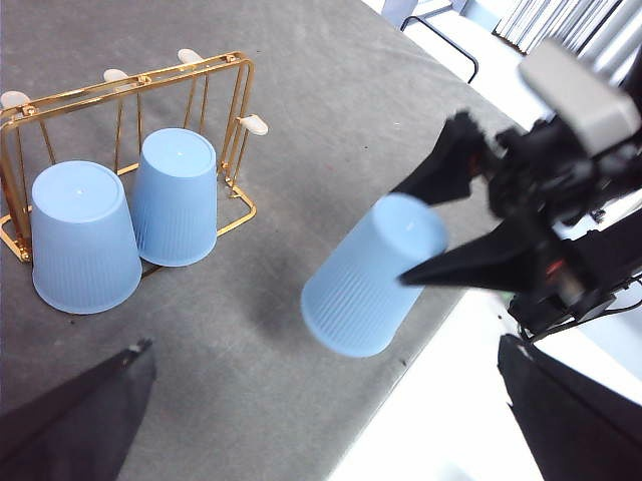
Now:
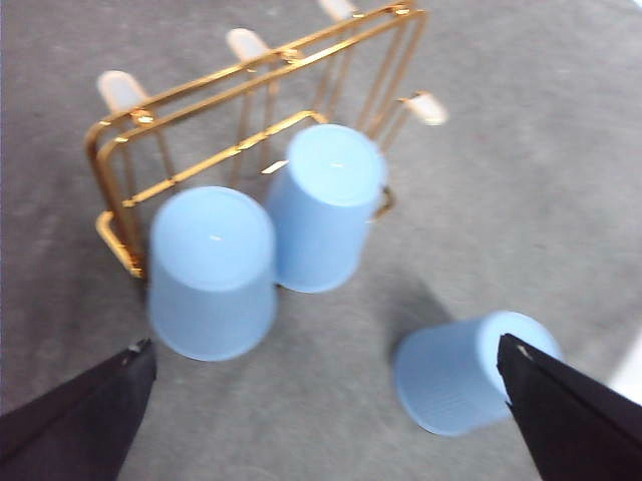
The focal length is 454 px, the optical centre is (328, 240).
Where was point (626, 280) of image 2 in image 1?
hidden
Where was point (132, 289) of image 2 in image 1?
[23, 274]
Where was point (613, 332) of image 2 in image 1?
[431, 304]
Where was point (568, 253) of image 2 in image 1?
hidden
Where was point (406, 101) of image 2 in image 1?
[242, 119]
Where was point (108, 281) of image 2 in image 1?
[1, 267]
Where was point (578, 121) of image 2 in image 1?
[407, 158]
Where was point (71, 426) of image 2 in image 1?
on the gripper
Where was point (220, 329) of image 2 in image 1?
[88, 270]
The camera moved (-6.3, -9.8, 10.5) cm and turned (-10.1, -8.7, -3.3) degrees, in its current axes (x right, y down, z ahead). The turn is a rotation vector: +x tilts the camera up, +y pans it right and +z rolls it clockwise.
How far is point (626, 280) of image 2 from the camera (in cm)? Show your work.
Match in image 1: hidden, so can't triangulate
Depth by eye ≈ 47.5 cm
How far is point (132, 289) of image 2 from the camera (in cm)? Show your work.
Match in image 1: (23, 274)
Lens distortion: small
Corrected for the turn = (23, 274) rotated by (10.1, 8.7, 3.3) degrees = (114, 180)
Parallax in y = 180 - 289 = -109 px
Pixels from centre = 180 - 240 = -60 px
Depth = (focal length * move down - pixels from centre * move ahead) / parallax = (454 * (-9.8) - (-60) * 10.5) / (-109) = (-4449.2 - (-630)) / (-109) = -3819.2 / (-109) = 35.0 cm
